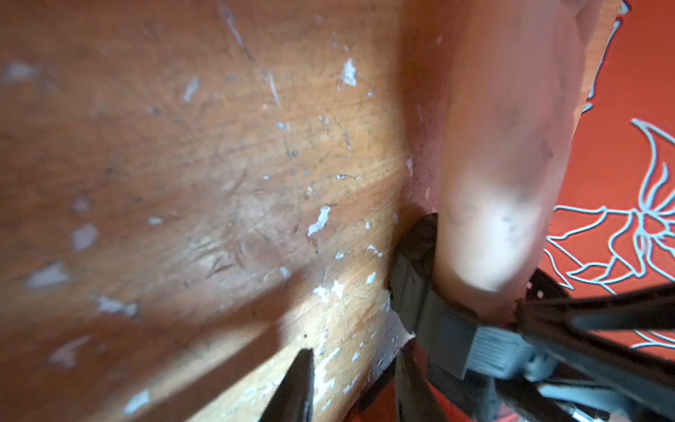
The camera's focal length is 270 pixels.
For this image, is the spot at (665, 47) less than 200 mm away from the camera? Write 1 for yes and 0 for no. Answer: 0
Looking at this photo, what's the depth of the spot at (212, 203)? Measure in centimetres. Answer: 6.6
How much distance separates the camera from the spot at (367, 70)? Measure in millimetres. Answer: 84
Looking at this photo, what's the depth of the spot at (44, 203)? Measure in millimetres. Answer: 47
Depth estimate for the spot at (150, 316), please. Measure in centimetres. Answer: 6.5
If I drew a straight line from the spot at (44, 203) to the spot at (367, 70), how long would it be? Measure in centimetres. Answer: 8.0
